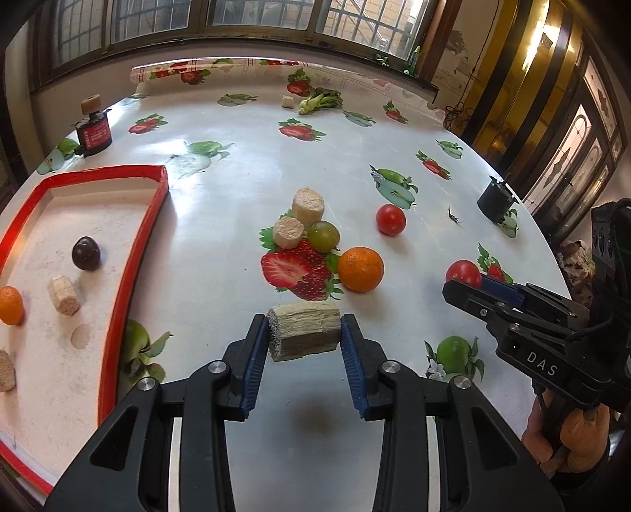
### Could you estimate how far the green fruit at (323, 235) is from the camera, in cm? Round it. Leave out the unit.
19

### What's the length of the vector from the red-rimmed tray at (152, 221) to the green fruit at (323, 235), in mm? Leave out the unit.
146

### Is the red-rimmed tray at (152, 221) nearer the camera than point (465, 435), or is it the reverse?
point (465, 435)

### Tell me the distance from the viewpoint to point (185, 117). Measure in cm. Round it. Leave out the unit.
33

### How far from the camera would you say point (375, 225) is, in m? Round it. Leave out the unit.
0.25

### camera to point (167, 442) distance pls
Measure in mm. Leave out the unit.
53

